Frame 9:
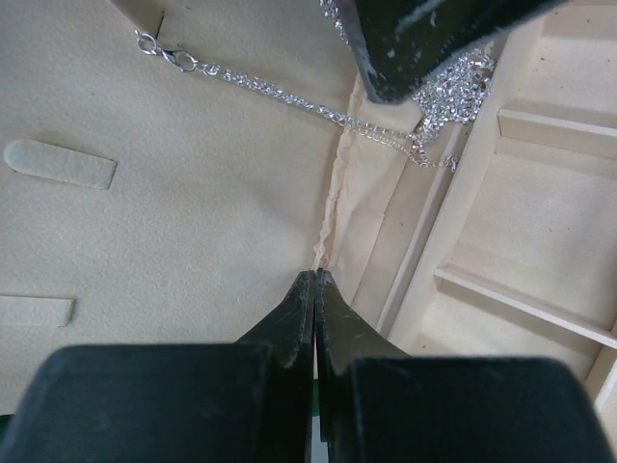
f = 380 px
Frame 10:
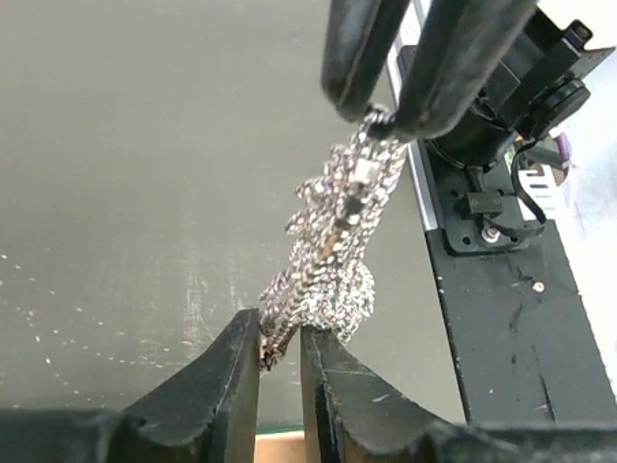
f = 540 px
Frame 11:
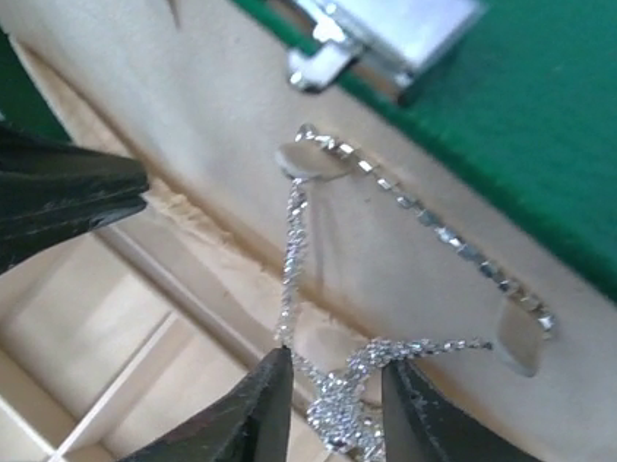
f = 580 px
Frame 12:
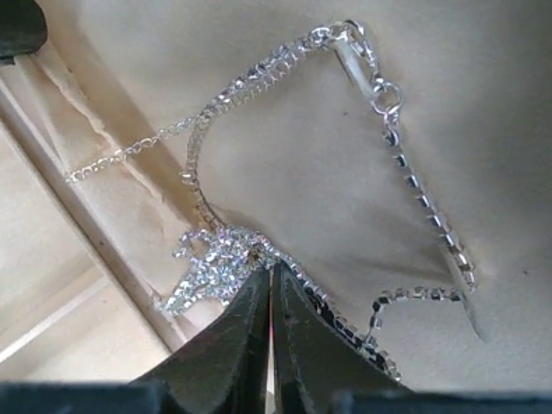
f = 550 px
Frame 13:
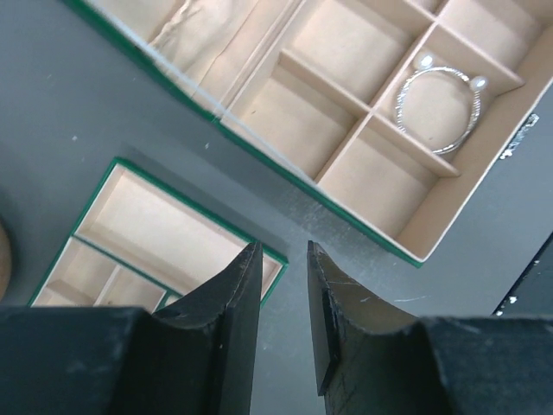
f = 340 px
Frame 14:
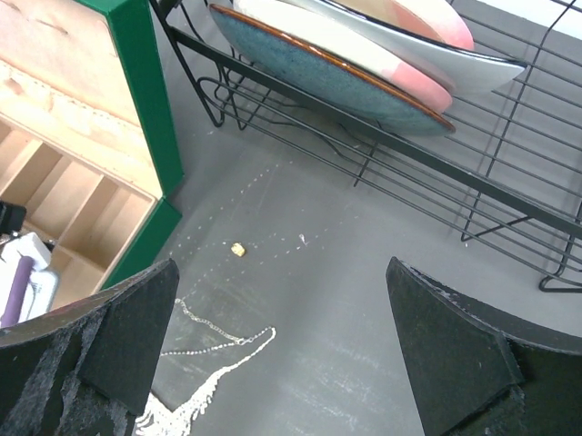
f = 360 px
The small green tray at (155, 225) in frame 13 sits 274 millimeters from the camera.
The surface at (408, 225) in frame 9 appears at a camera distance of 166 millimeters.
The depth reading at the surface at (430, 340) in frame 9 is 209 millimeters.
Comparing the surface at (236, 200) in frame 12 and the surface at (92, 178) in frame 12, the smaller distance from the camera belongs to the surface at (236, 200) in frame 12.
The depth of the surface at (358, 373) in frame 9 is 33 millimeters.
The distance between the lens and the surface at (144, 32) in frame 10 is 436 millimeters.
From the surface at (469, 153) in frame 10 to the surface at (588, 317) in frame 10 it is 155 millimeters.
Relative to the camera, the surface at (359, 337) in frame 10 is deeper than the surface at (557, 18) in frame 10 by 60 millimeters.
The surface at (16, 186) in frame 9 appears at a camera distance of 83 millimeters.
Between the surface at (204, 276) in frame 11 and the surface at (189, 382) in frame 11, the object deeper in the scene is the surface at (189, 382) in frame 11.
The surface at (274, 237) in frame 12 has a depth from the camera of 149 millimeters.
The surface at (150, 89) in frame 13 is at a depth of 270 millimeters.
